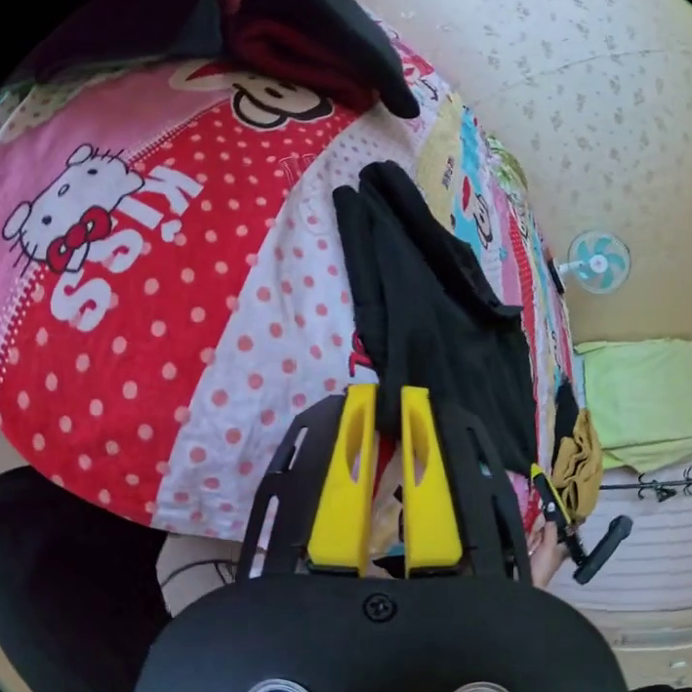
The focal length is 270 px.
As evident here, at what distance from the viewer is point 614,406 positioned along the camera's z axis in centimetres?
137.4

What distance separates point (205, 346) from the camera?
0.443ft

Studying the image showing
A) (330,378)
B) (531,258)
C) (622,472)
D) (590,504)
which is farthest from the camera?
(622,472)

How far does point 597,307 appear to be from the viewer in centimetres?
147.6

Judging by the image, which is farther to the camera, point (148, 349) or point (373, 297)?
point (373, 297)

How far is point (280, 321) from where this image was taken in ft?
0.54

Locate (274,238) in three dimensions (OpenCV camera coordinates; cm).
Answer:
(-4.8, -7.0, 17.5)

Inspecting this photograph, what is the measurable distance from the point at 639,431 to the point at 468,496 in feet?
7.79

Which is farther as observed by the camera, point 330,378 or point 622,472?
point 622,472

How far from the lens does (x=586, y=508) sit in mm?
490

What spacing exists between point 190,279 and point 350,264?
11.3 cm

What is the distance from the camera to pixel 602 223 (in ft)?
3.57

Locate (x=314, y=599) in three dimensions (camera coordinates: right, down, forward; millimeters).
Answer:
(-9, 50, 40)

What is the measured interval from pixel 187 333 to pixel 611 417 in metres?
2.40

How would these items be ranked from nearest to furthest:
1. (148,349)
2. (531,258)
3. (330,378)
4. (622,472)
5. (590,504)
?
(148,349) < (330,378) < (590,504) < (531,258) < (622,472)

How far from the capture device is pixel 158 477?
0.380 ft

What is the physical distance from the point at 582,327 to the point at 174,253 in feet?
8.10

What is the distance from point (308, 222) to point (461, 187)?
476mm

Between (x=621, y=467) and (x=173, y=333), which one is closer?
(x=173, y=333)

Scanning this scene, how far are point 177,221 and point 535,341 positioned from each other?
30.47 inches

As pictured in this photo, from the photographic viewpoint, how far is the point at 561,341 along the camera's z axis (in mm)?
965

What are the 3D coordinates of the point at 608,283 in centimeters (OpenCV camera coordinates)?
(138.7, -41.7, 104.4)

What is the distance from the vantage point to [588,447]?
0.55m
